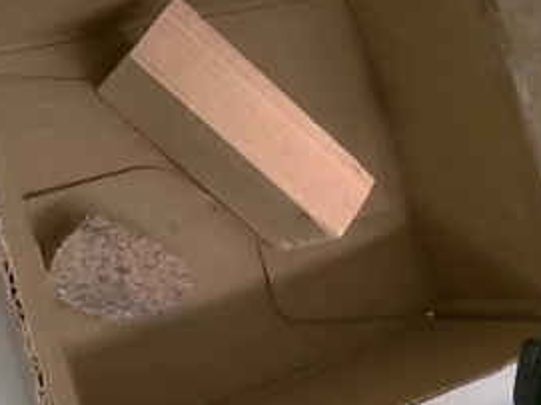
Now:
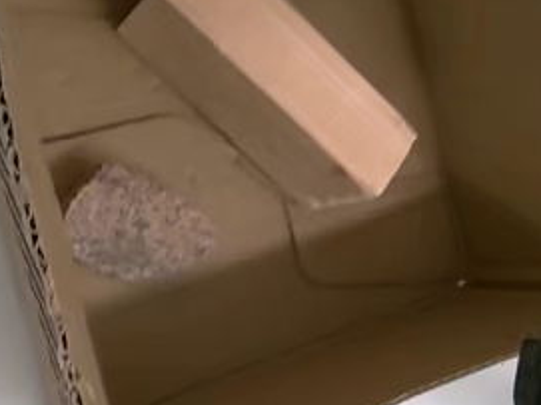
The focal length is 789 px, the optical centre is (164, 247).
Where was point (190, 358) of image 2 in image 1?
[173, 392]
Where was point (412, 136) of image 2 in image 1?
[370, 181]
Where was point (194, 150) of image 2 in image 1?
[172, 198]
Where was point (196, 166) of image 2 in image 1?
[174, 213]
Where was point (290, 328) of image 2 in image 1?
[267, 361]
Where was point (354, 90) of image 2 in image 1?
[314, 141]
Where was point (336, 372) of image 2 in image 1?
[307, 401]
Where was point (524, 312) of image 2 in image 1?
[484, 340]
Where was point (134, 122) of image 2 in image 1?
[115, 174]
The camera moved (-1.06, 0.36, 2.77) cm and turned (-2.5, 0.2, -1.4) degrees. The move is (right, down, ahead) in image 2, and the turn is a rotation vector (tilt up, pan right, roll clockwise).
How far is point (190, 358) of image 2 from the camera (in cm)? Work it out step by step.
Same point in image 1: (173, 392)
Lens distortion: small
Without the rotation = (173, 392) rotated by (2.5, -0.2, 1.4) degrees = (167, 357)
Disparity in x = 167 − 190 = -23 px
Pixels from centre = 167 − 164 = 3 px
Depth = (focal length × move right − pixels from centre × move ahead) ÷ disparity = (789 × (-1.06) − 3 × 2.77) ÷ (-23) = (-836.34 − 8.31) ÷ (-23) = -844.65 ÷ (-23) = 36.7 cm
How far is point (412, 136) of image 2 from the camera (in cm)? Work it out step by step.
Same point in image 1: (370, 181)
Lens distortion: small
Without the rotation = (370, 181) rotated by (2.5, -0.2, 1.4) degrees = (370, 151)
Disparity in x = 370 − 412 = -42 px
Pixels from centre = 370 − 164 = 206 px
Depth = (focal length × move right − pixels from centre × move ahead) ÷ disparity = (789 × (-1.06) − 206 × 2.77) ÷ (-42) = (-836.34 − 570.62) ÷ (-42) = -1406.96 ÷ (-42) = 33.5 cm
